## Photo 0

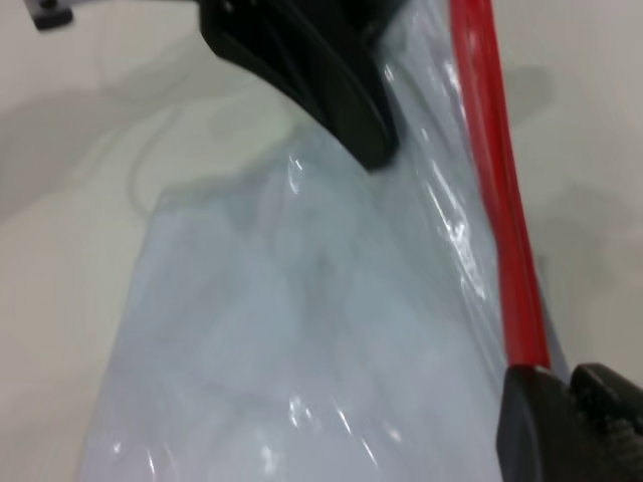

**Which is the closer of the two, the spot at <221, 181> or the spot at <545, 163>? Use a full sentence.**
Out of the spot at <221, 181> and the spot at <545, 163>, closest to the camera is the spot at <545, 163>.

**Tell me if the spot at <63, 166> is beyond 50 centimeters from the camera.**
No.

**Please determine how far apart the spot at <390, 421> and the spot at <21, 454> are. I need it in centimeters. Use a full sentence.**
Going straight from the spot at <390, 421> to the spot at <21, 454> covers 16.0 centimeters.

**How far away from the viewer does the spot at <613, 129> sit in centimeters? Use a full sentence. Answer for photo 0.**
The range from the camera to the spot at <613, 129> is 25.8 centimeters.

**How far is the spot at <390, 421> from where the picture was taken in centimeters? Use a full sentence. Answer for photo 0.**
From the lens, the spot at <390, 421> is about 22.7 centimeters away.

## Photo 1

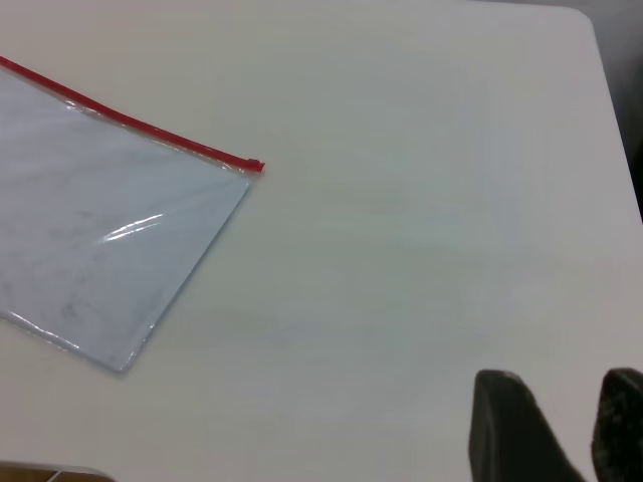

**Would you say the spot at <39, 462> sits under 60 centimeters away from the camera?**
Yes.

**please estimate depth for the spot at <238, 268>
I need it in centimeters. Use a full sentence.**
Seen from the camera, the spot at <238, 268> lies at a depth of 53.3 centimeters.

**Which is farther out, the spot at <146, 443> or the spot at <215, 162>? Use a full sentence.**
Ranking the spot at <146, 443> and the spot at <215, 162> by depth, the farther comes out as the spot at <215, 162>.

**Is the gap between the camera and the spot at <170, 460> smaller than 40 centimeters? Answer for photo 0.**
Yes.

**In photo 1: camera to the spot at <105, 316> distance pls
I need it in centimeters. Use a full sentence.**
Seen from the camera, the spot at <105, 316> lies at a depth of 50.8 centimeters.

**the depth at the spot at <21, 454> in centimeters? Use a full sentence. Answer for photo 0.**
Measured from the camera, the spot at <21, 454> is 26.5 centimeters away.

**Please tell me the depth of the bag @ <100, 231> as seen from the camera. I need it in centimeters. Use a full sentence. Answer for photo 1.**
From where the picture was taken, the bag @ <100, 231> is about 55.1 centimeters away.

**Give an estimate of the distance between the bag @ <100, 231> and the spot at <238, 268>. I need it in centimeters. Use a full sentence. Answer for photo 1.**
The bag @ <100, 231> and the spot at <238, 268> are 13.1 centimeters apart.

